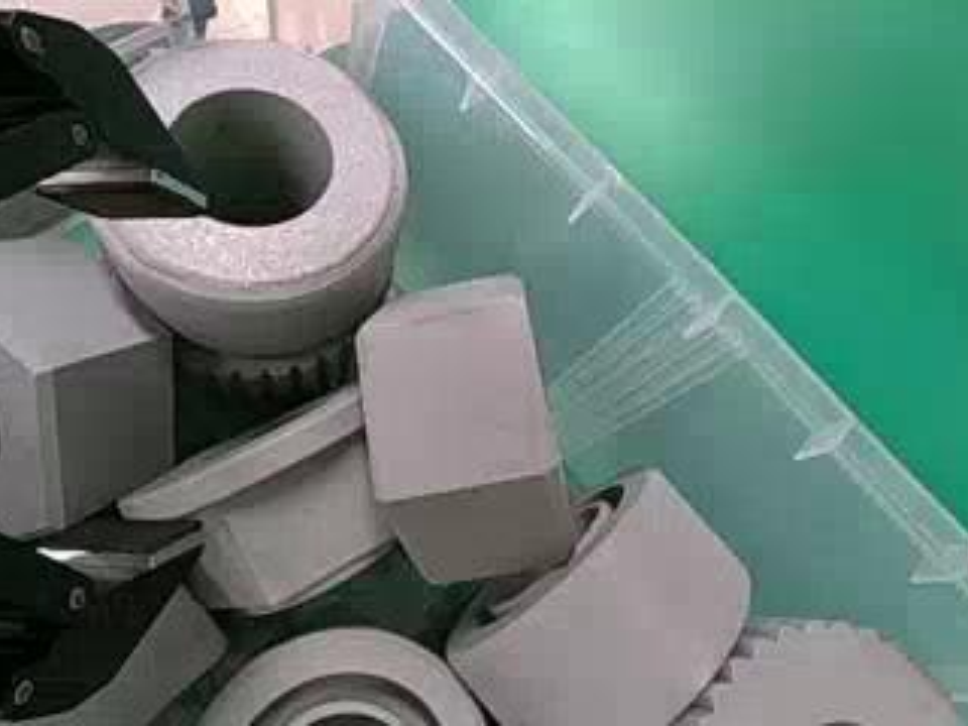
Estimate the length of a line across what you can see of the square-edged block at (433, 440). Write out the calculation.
Real size ≈ 4.9 cm
Endpoints: (370, 454), (547, 416)
Apparent size = √((547 − 370)² + (454 − 416)²) = 181 px
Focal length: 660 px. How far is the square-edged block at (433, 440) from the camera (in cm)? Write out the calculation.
Distance = focal length × real size ÷ apparent size = 660 × 4.9 ÷ 181 = 17.9 cm
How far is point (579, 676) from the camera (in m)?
0.189
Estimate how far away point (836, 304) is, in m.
0.390
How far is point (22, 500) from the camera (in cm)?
18.0
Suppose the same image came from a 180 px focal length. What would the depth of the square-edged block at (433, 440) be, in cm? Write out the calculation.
Distance = focal length × real size ÷ apparent size = 180 × 4.9 ÷ 181 = 4.9 cm
